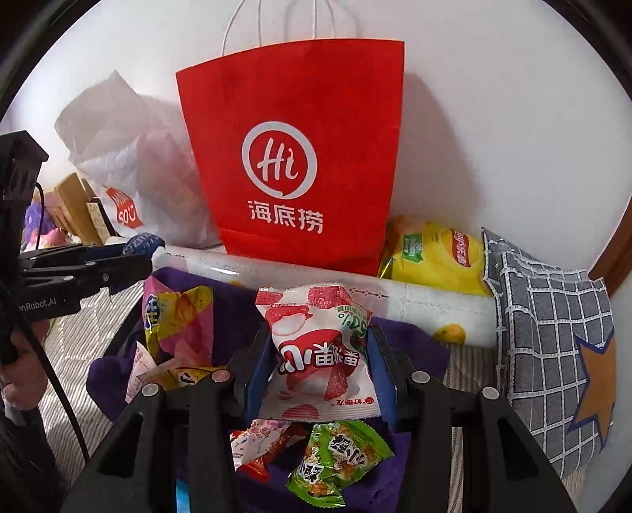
Seen from the camera, which is farther off, the surface at (459,322) or the surface at (412,210)? Answer: The surface at (412,210).
Looking at this photo, what's the depth of the surface at (212,349)? No need to be exact. Spell it out. Answer: Nine inches.
How far is the surface at (408,243) from where the picture was taken? No need to be exact. Spell it out. Answer: Eleven inches.
Report the depth value at the surface at (325,285). No need to be exact. Spell it out. Answer: Five inches.
How far does the camera sit from the surface at (149,155)? No need to be exact. Spell it out. Answer: Nine inches.
What's the straight distance from the surface at (412,210) over to the surface at (459,322)? No need to be exact. Spell it out. Answer: Seven inches.
